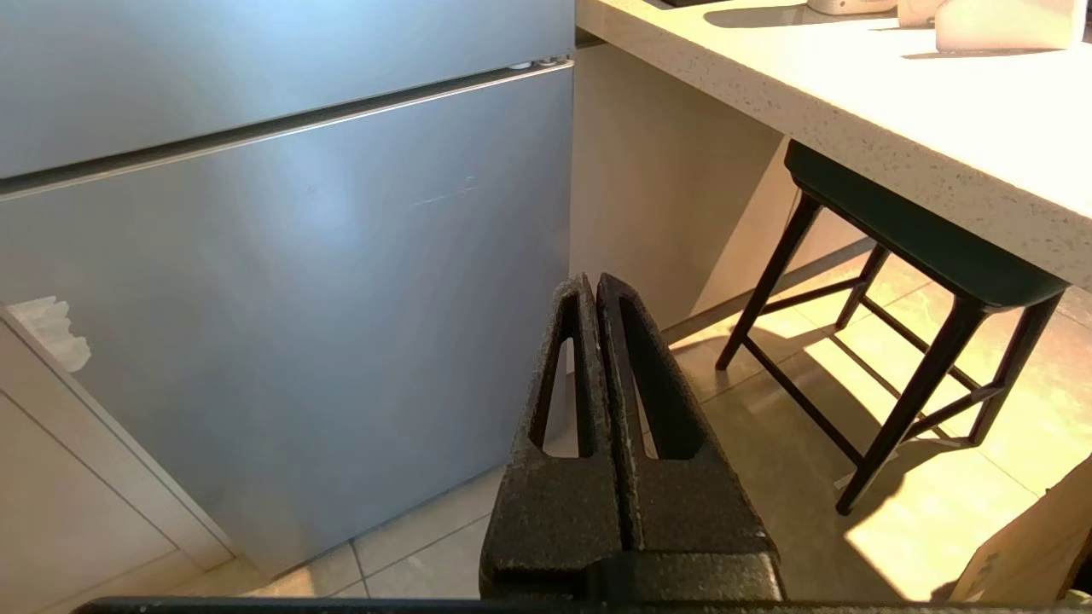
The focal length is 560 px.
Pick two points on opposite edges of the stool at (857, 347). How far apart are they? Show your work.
Real span ≈ 55.9 cm
Opposite edges: (752, 293), (995, 419)
Span in pixels = √((995 − 752)² + (419 − 293)²) = 274 px
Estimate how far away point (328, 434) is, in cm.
82.5
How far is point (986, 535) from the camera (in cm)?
107.1
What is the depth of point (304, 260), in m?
0.634
